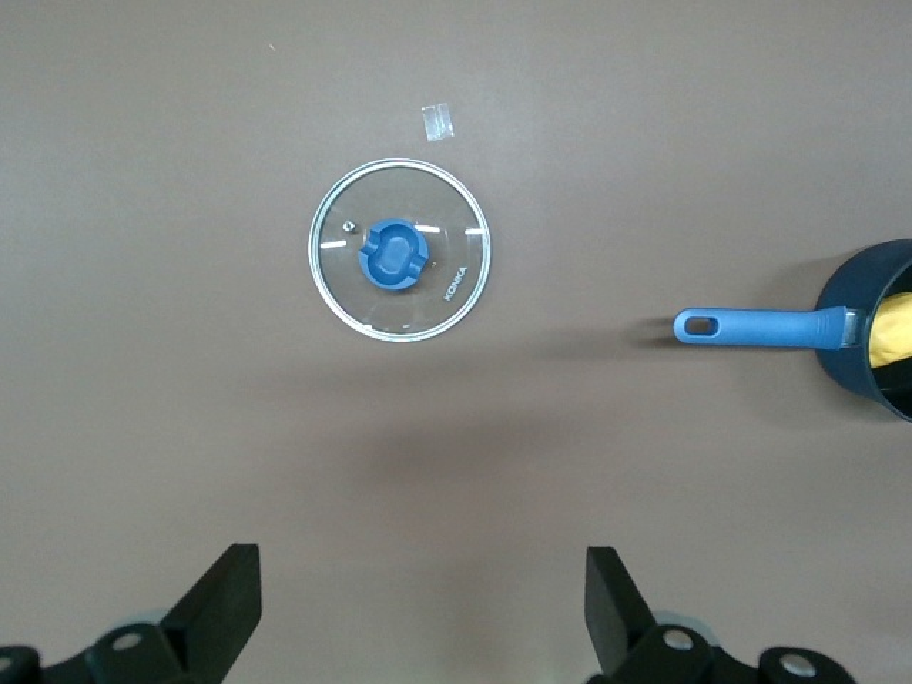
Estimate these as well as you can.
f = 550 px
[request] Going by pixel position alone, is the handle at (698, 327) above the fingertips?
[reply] yes
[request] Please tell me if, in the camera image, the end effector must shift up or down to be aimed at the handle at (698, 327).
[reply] up
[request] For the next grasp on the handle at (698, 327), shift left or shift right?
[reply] right
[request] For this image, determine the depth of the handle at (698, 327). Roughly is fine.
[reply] 458 mm
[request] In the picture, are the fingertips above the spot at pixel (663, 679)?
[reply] yes
